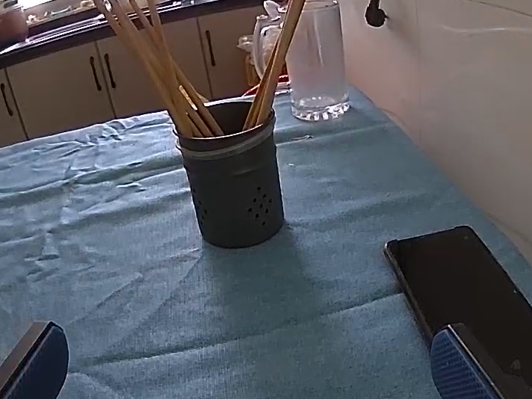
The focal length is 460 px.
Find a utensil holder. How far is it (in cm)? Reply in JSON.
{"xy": [238, 179], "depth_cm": 34.4}
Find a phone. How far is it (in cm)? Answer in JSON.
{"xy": [473, 299], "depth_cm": 26.9}
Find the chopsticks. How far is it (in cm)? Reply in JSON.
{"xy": [152, 60], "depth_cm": 34.7}
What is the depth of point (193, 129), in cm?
36.2
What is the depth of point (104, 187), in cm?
50.8
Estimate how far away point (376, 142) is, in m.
0.507
